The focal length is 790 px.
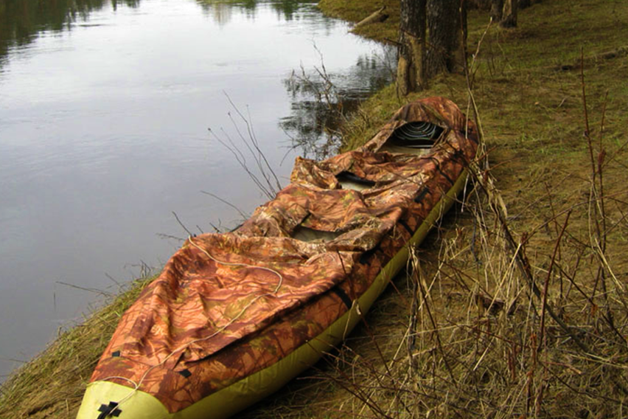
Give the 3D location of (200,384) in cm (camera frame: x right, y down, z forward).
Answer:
(-49, 76, 346)

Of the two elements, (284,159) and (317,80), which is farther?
(317,80)

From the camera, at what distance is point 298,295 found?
3964mm

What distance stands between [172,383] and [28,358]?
2068 mm

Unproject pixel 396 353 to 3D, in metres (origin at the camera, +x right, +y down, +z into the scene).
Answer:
(0.32, 0.55, 3.02)

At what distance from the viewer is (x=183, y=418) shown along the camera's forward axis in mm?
3414

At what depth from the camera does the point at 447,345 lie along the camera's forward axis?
3.08m

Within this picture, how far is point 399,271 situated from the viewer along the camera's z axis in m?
4.96

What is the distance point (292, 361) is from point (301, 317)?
0.72ft

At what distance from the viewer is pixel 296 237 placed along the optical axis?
195 inches

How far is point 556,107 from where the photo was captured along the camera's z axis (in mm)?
8168

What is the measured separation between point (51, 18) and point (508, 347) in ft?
64.2

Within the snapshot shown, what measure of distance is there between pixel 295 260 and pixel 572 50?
7.86 meters

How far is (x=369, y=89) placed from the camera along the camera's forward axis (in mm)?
11436

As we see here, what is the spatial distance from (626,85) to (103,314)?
20.1ft

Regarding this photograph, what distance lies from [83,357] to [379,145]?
3.07 metres

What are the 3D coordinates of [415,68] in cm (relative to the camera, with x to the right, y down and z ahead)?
(120, -166, 930)

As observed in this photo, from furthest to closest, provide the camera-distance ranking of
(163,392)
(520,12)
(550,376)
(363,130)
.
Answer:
1. (520,12)
2. (363,130)
3. (163,392)
4. (550,376)

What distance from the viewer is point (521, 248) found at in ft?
8.27

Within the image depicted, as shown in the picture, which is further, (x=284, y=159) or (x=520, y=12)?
(x=520, y=12)

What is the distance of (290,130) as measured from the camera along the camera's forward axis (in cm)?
976

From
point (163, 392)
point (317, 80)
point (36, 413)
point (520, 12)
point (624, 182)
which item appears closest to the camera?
point (163, 392)

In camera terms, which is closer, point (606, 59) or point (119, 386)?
point (119, 386)
